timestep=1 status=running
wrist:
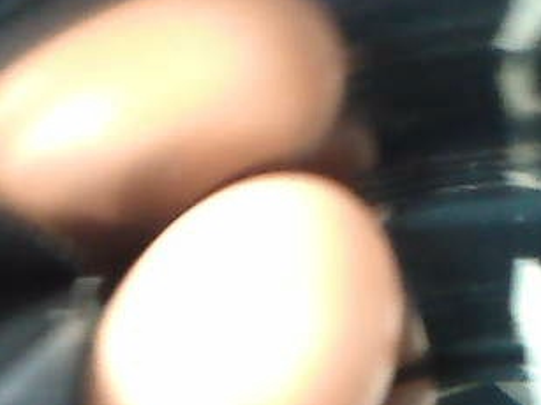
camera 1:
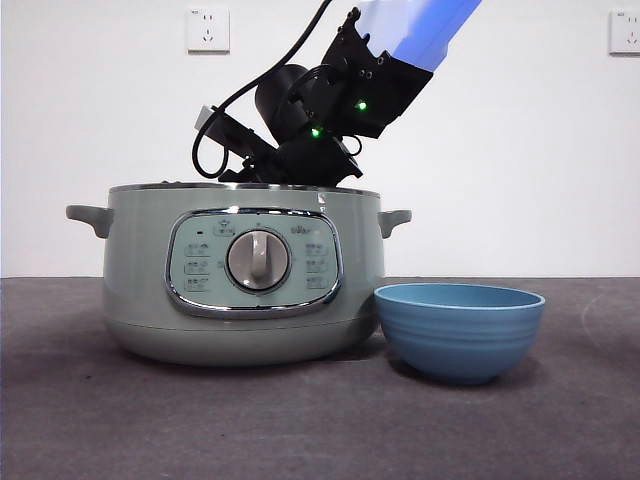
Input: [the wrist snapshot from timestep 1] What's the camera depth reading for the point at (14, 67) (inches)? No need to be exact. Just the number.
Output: 4
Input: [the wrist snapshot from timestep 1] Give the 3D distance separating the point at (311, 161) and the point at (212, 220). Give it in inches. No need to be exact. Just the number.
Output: 1
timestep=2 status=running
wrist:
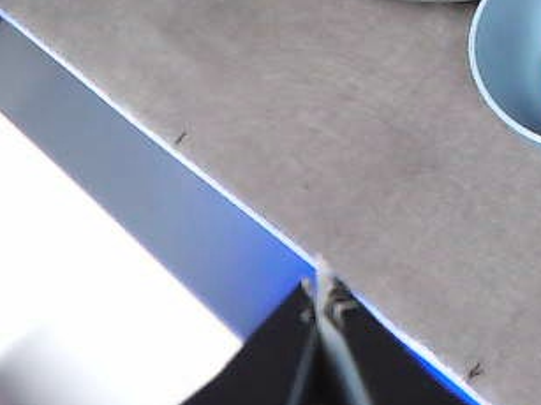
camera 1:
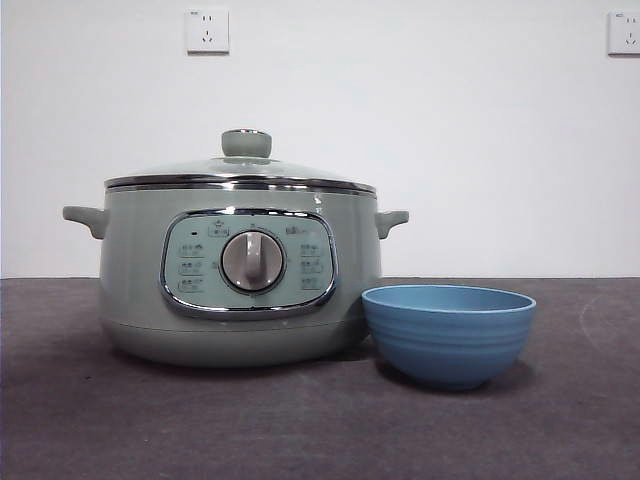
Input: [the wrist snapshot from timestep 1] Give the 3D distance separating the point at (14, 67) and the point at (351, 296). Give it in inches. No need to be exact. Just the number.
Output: 2
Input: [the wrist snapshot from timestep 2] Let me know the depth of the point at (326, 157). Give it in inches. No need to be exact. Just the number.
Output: 17
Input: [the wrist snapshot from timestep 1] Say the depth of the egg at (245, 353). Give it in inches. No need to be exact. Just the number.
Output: 4
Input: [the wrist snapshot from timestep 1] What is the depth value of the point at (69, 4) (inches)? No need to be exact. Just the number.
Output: 4
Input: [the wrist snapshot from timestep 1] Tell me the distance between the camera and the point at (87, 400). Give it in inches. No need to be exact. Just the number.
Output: 4
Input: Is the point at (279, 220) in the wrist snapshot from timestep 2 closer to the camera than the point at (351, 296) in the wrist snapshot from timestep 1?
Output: no
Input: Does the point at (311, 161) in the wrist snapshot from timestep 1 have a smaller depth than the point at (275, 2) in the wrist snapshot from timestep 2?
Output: yes
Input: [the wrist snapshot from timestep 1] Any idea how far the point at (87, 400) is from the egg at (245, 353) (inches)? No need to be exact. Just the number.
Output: 1
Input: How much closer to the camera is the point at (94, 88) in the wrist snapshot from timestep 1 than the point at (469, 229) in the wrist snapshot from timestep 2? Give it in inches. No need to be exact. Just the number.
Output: 11
